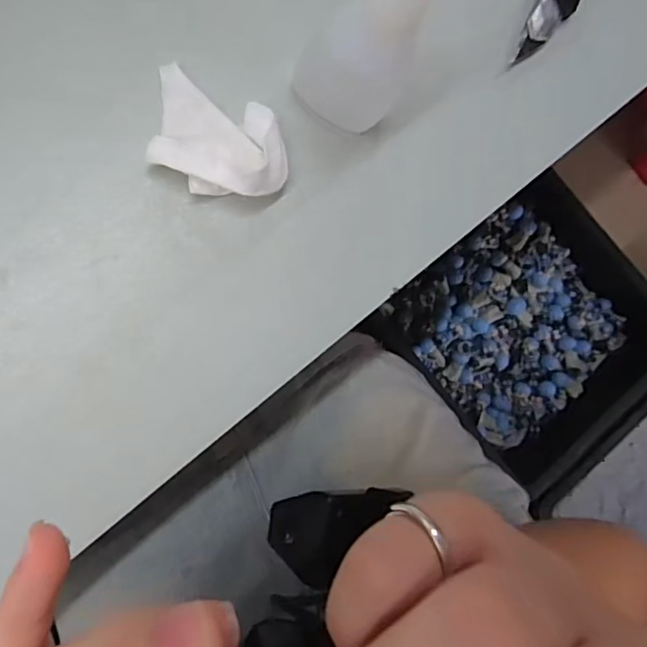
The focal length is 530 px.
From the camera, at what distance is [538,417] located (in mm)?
1006

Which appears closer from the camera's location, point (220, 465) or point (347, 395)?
point (220, 465)

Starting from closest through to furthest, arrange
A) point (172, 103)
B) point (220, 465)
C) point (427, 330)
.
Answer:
point (172, 103) → point (220, 465) → point (427, 330)

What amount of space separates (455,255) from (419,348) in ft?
0.55

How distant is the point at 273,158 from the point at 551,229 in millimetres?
913

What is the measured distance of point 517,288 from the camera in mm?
995

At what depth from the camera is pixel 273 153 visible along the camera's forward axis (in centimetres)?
17.0

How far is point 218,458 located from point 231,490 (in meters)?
0.03

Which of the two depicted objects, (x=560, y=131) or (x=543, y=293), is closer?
(x=560, y=131)

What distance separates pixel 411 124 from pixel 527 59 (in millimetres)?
52

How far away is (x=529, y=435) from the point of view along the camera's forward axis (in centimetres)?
100.5

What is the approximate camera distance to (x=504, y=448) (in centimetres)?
98.9

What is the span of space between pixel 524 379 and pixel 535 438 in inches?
3.97

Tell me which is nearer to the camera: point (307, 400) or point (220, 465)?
point (220, 465)

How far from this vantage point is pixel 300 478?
362 millimetres

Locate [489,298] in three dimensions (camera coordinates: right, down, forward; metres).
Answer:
(0.267, -0.048, 0.964)

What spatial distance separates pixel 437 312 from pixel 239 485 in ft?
2.19

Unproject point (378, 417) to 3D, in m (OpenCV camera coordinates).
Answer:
(0.033, 0.063, 0.390)

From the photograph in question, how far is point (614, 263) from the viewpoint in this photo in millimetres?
1008

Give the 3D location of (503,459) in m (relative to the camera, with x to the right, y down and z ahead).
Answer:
(0.287, 0.221, 0.987)

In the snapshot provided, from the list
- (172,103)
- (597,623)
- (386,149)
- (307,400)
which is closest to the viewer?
(597,623)

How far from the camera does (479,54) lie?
202 mm

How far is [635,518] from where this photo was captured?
1.08 metres
